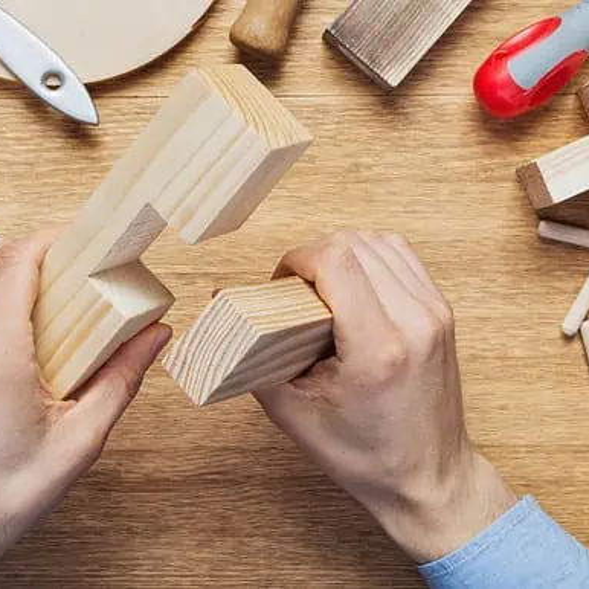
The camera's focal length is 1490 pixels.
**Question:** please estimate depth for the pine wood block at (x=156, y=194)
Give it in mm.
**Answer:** 553 mm

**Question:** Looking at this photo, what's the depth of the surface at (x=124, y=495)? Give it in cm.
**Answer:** 72.9 cm

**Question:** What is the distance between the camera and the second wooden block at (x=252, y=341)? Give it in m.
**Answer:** 0.553 m

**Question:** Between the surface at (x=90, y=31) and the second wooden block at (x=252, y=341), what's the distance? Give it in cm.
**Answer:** 23.5 cm

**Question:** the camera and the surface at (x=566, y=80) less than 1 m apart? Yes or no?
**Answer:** yes

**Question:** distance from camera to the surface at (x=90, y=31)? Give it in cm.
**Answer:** 72.3 cm

